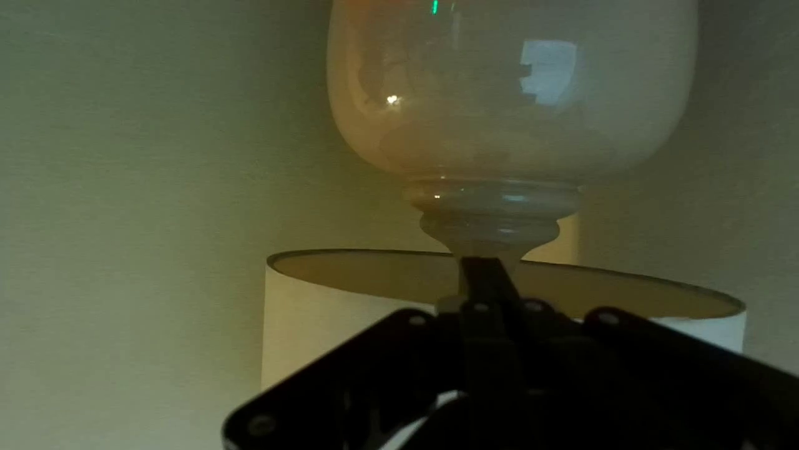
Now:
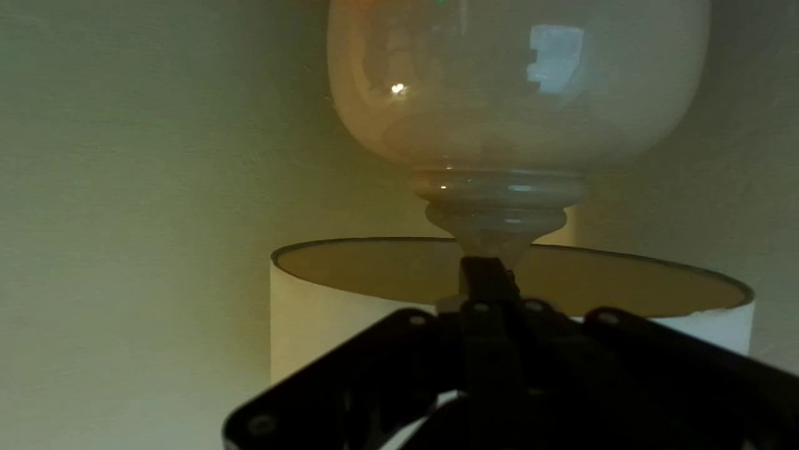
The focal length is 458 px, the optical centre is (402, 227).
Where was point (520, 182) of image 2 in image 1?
[514, 192]
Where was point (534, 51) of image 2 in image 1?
[528, 65]
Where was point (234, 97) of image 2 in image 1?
[235, 109]
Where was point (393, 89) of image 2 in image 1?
[388, 100]
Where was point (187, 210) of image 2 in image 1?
[186, 219]
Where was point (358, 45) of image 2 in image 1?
[355, 57]
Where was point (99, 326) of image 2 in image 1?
[96, 335]
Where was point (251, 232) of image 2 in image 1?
[249, 242]
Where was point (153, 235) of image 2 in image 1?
[152, 245]
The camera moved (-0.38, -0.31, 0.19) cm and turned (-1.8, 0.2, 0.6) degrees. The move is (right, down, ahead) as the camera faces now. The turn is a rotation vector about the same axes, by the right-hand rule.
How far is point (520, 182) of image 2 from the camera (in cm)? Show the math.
In image 1: (514, 192)
Lens distortion: small
Without the rotation = (514, 192) rotated by (1.8, -0.2, -0.6) degrees = (512, 176)
Disparity in x = 512 - 520 = -8 px, too small to triangulate
Depth ≈ 25.0 cm
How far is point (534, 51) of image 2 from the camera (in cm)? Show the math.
In image 1: (528, 65)
Lens distortion: small
Without the rotation = (528, 65) rotated by (1.8, -0.2, -0.6) degrees = (526, 47)
Disparity in x = 526 - 534 = -8 px, too small to triangulate
Depth ≈ 21.3 cm
